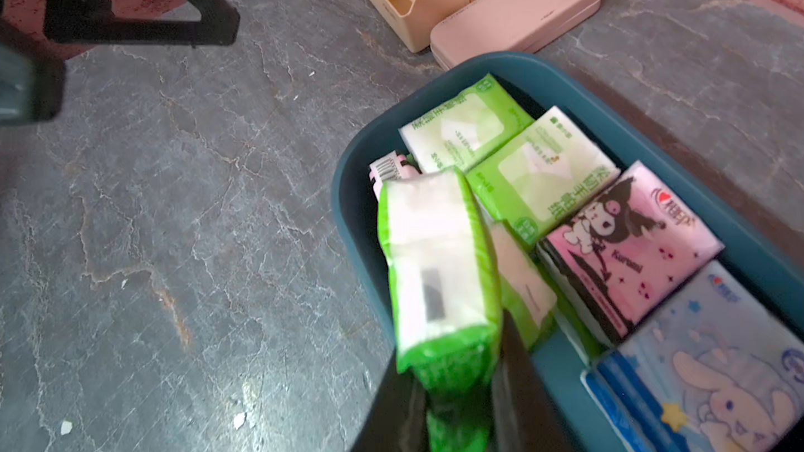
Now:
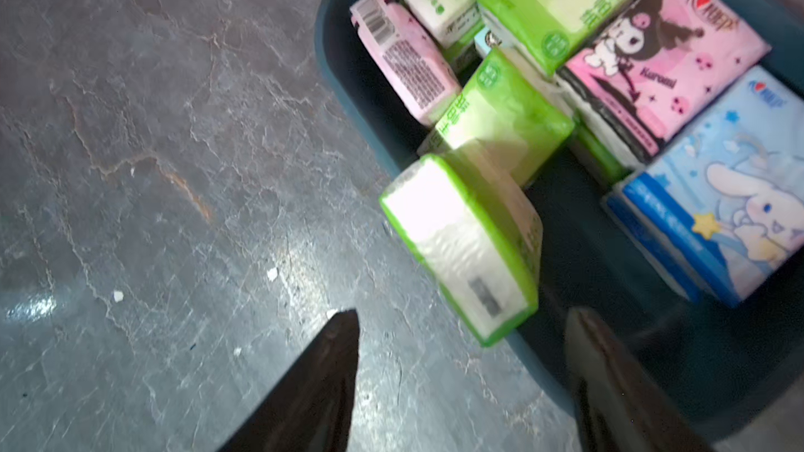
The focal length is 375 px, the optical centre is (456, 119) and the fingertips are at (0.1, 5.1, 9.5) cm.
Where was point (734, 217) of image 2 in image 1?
[699, 411]
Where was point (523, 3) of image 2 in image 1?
[500, 188]
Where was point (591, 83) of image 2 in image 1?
[568, 258]
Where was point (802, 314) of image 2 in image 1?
out of view
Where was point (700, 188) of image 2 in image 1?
[667, 376]
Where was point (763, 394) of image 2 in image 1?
out of view
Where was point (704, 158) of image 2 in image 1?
[670, 345]
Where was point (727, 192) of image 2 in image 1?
[692, 384]
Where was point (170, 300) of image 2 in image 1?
[121, 439]
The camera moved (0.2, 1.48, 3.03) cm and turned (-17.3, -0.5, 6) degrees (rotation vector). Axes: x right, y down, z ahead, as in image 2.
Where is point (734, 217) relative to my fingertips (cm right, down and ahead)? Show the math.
Same point in image 1: (699, 411)
Lens distortion: small
With the camera's turn undone = (699, 411) rotated by (17.3, 0.5, -6) degrees = (686, 240)
Shift in x = 686 − 734 = -48 px
Pixels from centre = 686 − 456 = 230 px
Depth = (focal length × move right − pixels from centre × move ahead) / shift = (375 × 0.2 − 230 × 3.03) / (-48) = (75 − 696.9) / (-48) = -621.9 / (-48) = 13.0 cm
Right of the camera ≈ 9.7 cm
Down from the camera ≈ 3.2 cm
Offset = (right, down, depth) − fingertips = (9.7, 3.2, 13.0) − (0.1, 5.1, 9.5) = (9.6, -1.9, 3.5) cm
Between the fingers? no
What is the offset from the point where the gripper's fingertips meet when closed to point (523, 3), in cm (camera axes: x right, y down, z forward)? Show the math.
Same point in image 1: (500, 188)
Lens distortion: small, but non-square pixels can throw off triangulation
Depth ≈ 18.1 cm
Right of the camera ≈ 3.2 cm
Down from the camera ≈ -5.2 cm
Offset = (right, down, depth) − fingertips = (3.2, -5.2, 18.1) − (0.1, 5.1, 9.5) = (3.1, -10.3, 8.6) cm
Between the fingers? no
